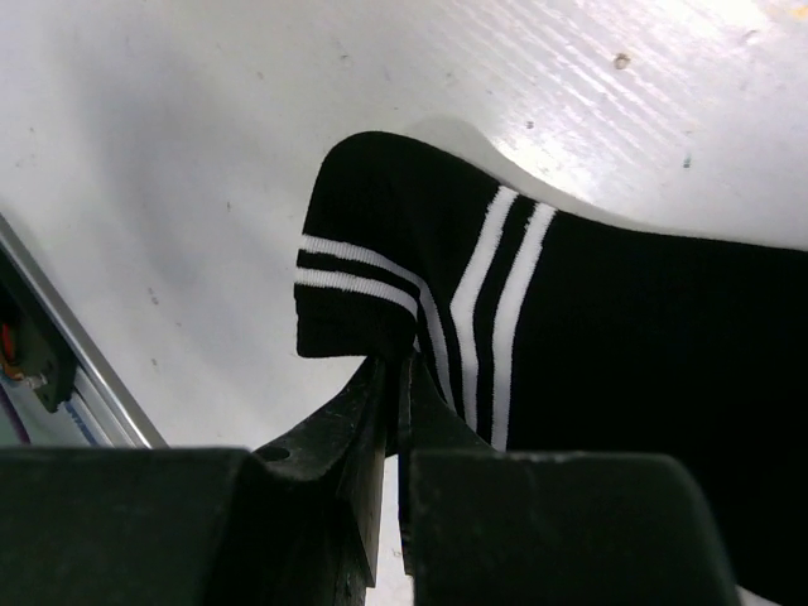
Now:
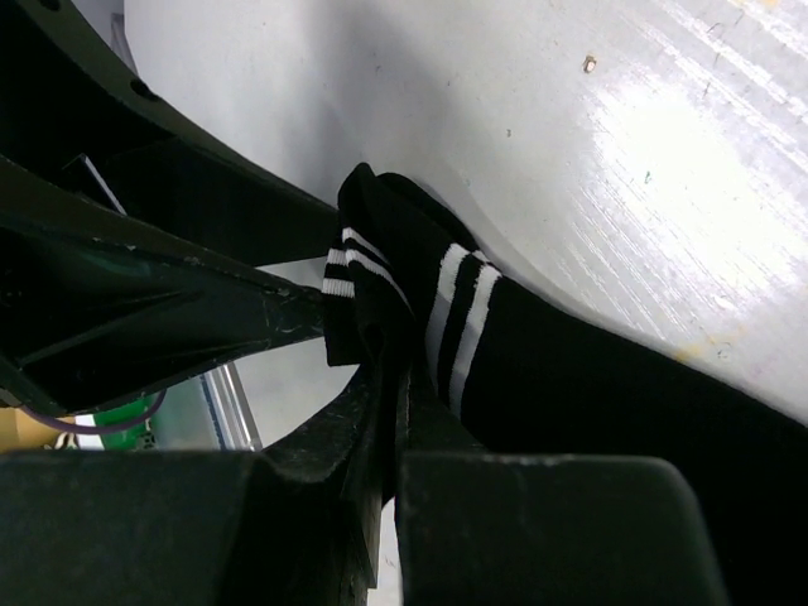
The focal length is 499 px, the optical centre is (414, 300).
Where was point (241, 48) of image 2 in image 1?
[106, 27]
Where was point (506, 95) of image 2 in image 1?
[525, 88]
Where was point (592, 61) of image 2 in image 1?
[624, 58]
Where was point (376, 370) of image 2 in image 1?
on the gripper
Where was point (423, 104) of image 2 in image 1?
[415, 96]
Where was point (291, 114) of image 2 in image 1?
[206, 107]
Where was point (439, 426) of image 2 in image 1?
on the gripper
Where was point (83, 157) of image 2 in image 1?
out of view
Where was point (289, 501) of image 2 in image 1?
on the gripper
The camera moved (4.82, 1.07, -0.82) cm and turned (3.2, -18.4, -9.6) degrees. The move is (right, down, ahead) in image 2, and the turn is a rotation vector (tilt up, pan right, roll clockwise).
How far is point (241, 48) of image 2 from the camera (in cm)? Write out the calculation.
Match in image 1: (106, 27)
Lens distortion: small
Corrected for the turn = (106, 27) rotated by (-3.2, 18.4, 9.6) degrees = (339, 62)
Disparity in x = 339 - 241 = 98 px
Pixels from centre = 339 - 414 = -75 px
Depth = (focal length · move right - pixels from centre · move ahead) / disparity = (499 · 4.82 - (-75) · (-0.82)) / 98 = (2405.18 - 61.5) / 98 = 2343.68 / 98 = 23.9 cm
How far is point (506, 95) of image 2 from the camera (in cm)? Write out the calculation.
Match in image 1: (525, 88)
Lens distortion: small
Corrected for the turn = (525, 88) rotated by (-3.2, 18.4, 9.6) degrees = (746, 130)
Disparity in x = 746 - 506 = 240 px
Pixels from centre = 746 - 414 = 332 px
Depth = (focal length · move right - pixels from centre · move ahead) / disparity = (499 · 4.82 - 332 · (-0.82)) / 240 = (2405.18 - (-272.24)) / 240 = 2677.42 / 240 = 11.2 cm
